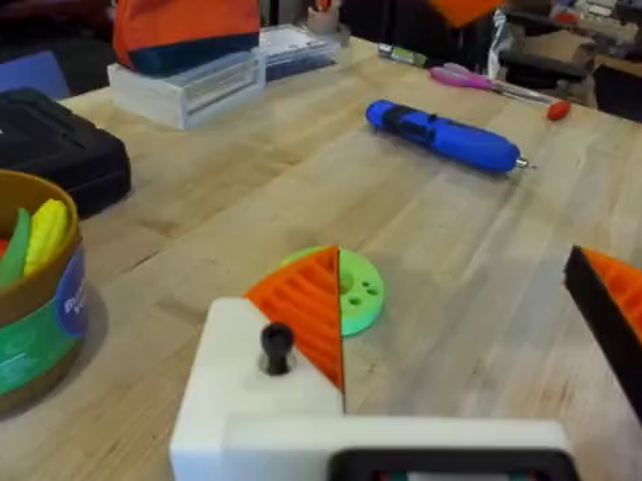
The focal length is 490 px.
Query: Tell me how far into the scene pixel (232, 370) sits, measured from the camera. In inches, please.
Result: about 5.4 in
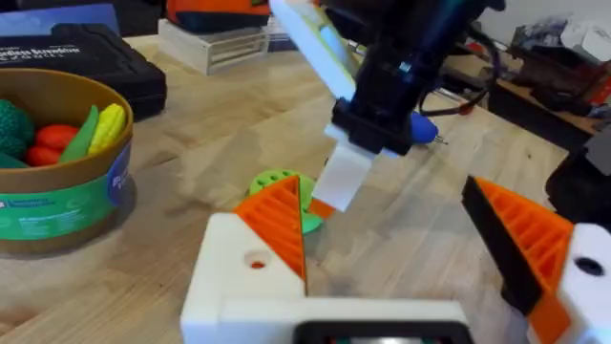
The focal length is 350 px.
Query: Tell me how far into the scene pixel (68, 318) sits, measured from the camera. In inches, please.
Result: about 9.8 in
